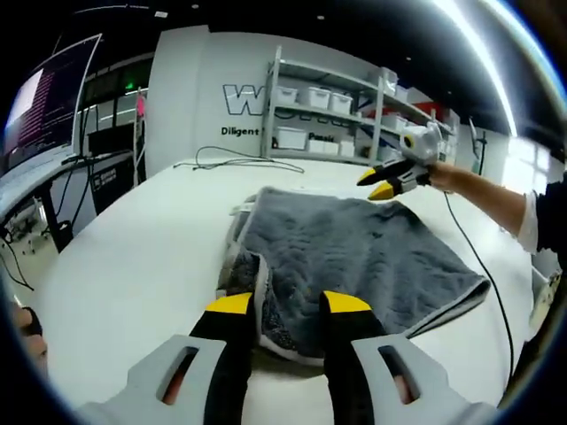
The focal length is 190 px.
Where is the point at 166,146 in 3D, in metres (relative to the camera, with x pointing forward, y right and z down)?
(2.032, -1.618, -0.884)

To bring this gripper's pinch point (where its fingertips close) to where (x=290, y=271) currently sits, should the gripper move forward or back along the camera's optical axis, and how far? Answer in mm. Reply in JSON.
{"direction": "forward", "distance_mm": 47}

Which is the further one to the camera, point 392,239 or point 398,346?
point 392,239

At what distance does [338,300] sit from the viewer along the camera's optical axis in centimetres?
9.8

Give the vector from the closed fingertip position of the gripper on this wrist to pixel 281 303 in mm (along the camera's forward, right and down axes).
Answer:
(17, -2, 24)

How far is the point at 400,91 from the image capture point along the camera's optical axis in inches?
86.44

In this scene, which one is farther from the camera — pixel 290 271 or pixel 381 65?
pixel 381 65

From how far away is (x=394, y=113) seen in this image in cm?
267.1

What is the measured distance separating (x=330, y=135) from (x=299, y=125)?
1.816 ft

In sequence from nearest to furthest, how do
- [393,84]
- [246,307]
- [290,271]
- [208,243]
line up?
1. [246,307]
2. [290,271]
3. [208,243]
4. [393,84]

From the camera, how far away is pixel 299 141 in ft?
7.695

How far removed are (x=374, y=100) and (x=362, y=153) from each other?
101.9 centimetres

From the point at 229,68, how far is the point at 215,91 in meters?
0.409

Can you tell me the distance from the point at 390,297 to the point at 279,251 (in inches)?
4.99

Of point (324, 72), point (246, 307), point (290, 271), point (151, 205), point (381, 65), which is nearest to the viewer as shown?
point (246, 307)

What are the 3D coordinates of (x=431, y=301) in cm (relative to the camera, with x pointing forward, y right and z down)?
(13.6, 15.0, 9.2)

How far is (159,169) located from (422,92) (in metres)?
5.558

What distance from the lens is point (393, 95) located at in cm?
217.4

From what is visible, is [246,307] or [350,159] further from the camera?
[350,159]

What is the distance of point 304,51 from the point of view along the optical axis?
212.7 centimetres

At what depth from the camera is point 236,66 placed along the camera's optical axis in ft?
6.591

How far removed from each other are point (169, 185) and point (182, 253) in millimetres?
342

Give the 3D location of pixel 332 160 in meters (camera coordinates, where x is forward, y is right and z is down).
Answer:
(2.711, 0.691, -0.782)

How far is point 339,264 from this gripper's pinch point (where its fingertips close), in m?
0.090

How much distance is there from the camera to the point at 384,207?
0.346 m

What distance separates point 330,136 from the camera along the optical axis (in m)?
2.799

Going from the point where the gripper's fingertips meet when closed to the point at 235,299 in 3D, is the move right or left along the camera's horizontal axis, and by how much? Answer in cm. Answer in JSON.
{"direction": "left", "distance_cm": 2.6}
